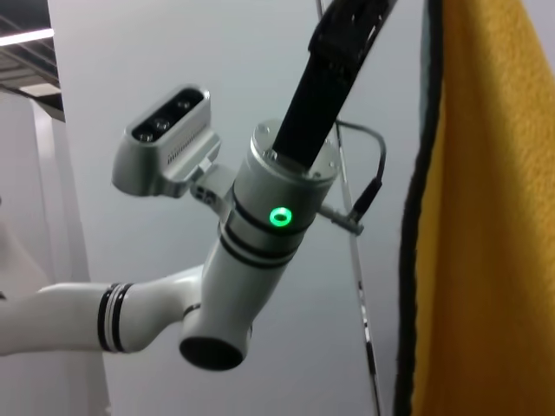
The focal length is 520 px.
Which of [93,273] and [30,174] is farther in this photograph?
[30,174]

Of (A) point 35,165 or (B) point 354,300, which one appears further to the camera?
(A) point 35,165

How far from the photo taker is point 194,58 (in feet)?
2.26

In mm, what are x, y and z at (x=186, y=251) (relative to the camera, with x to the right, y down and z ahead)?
(-127, 56, 694)

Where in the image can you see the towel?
[494,217]

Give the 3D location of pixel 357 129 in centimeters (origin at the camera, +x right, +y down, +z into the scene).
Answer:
(9.8, -10.5, 69.2)

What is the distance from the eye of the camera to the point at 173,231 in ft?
2.28

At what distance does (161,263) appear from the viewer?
27.35 inches

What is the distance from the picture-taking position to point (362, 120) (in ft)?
2.27

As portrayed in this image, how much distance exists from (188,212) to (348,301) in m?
0.24

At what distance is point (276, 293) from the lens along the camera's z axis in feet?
2.27

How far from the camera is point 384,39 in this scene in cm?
68.6

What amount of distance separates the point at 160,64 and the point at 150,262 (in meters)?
0.26

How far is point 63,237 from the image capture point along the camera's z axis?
1.77 metres

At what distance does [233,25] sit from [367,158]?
0.805 ft

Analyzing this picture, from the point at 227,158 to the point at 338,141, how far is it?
0.486ft

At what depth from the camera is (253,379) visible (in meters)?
0.70
